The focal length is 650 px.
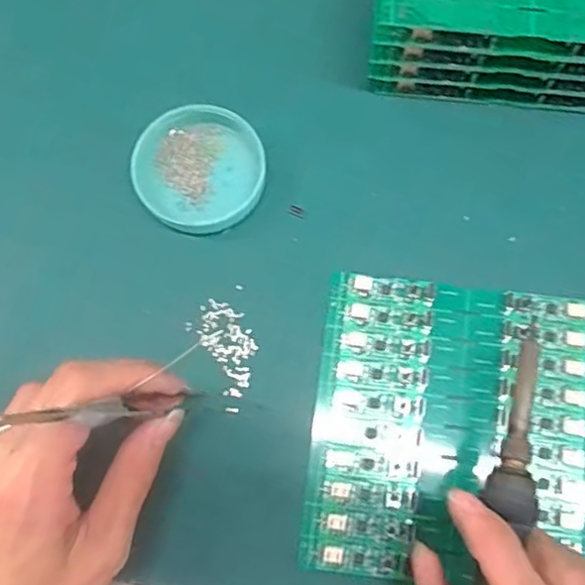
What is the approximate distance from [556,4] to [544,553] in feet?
0.776

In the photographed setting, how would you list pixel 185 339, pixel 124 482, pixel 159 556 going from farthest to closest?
1. pixel 185 339
2. pixel 159 556
3. pixel 124 482

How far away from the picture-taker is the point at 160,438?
0.267 m

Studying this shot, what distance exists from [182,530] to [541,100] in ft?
0.919

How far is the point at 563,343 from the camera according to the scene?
11.95 inches

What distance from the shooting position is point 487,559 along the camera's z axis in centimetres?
21.9

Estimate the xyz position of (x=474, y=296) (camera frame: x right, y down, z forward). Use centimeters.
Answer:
(9.0, 0.2, 31.4)

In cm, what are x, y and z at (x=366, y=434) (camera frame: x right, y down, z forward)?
(3.5, 6.7, 29.9)

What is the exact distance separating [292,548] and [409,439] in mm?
73

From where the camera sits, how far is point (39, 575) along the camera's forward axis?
23.2 centimetres

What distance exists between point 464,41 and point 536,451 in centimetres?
19.4

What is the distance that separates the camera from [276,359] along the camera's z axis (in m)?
0.313

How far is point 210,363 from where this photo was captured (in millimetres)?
311

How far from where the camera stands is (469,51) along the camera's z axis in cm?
30.5

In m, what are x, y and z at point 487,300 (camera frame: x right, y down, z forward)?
(0.096, 0.004, 0.313)

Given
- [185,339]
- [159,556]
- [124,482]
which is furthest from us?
[185,339]

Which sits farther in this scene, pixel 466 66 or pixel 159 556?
pixel 466 66

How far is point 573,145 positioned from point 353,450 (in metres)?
0.198

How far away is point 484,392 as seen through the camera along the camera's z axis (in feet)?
0.989

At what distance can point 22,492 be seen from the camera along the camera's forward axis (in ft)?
0.739

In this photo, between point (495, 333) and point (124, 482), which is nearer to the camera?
point (124, 482)

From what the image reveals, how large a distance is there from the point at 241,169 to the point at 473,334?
14.5 centimetres

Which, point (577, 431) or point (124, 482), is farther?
point (577, 431)
